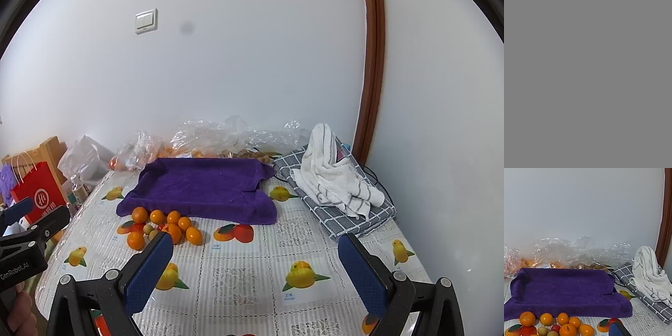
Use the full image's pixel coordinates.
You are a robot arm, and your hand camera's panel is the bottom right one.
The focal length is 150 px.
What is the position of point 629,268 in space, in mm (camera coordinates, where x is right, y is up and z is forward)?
(185, -67, 647)

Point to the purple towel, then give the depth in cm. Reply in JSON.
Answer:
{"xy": [563, 292], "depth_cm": 48.6}

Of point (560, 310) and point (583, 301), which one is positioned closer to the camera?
point (560, 310)

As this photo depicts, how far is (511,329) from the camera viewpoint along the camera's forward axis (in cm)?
30.7

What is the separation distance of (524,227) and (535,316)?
0.389 meters

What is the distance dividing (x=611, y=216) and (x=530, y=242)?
0.386m

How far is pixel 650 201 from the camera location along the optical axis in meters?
0.730

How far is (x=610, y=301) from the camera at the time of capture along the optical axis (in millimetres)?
480

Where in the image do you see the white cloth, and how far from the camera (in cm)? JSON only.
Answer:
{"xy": [651, 273], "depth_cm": 54.1}

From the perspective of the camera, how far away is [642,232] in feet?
2.550

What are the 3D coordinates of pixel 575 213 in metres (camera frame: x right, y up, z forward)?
(-0.046, 0.168, 0.644)

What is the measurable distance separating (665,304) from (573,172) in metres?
0.612

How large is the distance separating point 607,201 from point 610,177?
0.114 m

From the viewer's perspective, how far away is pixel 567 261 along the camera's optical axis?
60.9 centimetres

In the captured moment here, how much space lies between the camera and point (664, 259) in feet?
2.672

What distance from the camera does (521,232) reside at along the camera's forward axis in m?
0.602

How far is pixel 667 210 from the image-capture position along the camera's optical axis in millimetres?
739

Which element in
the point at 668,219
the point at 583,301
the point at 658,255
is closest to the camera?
the point at 583,301

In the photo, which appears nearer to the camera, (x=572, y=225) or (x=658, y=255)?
(x=572, y=225)
